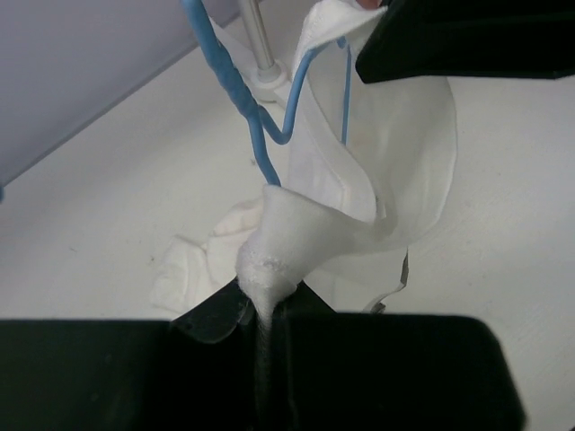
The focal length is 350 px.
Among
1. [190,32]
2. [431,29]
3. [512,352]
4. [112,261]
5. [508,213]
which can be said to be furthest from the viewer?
[190,32]

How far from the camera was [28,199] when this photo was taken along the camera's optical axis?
0.555 meters

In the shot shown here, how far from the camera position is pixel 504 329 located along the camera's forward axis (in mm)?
354

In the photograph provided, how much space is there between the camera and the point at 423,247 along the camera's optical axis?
0.399 meters

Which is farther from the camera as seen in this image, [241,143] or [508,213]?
[241,143]

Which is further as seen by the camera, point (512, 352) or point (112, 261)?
point (112, 261)

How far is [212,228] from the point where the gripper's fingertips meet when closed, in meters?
0.328

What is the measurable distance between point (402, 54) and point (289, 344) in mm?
135

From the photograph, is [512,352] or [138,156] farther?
[138,156]

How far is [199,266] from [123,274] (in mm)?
111

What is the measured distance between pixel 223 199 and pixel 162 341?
1.486 ft

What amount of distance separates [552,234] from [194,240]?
41.9cm

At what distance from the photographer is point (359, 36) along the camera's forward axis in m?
0.142

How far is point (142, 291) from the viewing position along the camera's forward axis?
45.5cm

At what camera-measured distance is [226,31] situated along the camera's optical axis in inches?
23.13

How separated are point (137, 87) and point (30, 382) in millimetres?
652

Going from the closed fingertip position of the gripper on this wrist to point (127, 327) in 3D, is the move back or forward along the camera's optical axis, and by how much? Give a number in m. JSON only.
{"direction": "back", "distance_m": 0.115}

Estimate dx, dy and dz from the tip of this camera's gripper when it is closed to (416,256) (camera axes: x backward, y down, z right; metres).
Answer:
(-0.248, 0.023, 0.156)

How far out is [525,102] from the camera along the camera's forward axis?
43.4 centimetres

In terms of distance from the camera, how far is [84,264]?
48.9 centimetres

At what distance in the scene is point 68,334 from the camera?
0.110ft

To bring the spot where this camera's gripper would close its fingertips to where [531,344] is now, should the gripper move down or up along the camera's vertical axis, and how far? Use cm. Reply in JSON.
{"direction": "down", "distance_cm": 10.6}

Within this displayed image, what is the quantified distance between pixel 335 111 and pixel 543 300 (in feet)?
1.102

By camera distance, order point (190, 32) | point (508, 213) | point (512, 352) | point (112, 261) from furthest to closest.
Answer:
point (190, 32)
point (112, 261)
point (508, 213)
point (512, 352)

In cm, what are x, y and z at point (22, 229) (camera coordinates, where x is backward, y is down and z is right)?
(-53.6, 1.3, -40.5)

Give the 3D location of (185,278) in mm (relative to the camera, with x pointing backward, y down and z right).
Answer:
(-448, 74, -126)

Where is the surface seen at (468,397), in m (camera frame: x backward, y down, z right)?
(-0.030, 0.015, 0.016)
